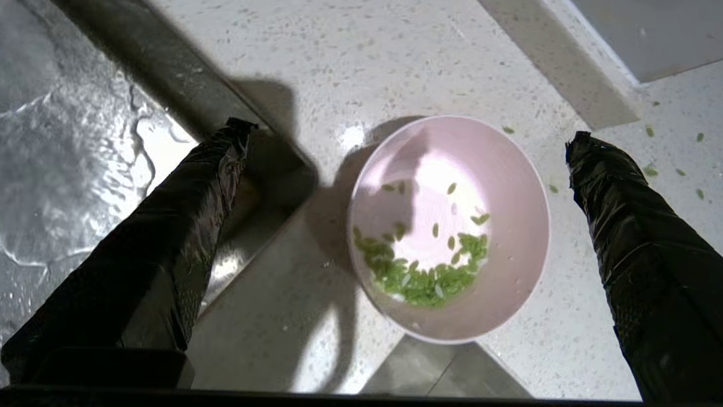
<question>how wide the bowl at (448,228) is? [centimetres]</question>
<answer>Around 12cm across.</answer>
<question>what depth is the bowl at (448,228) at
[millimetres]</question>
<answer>Its depth is about 268mm.</answer>
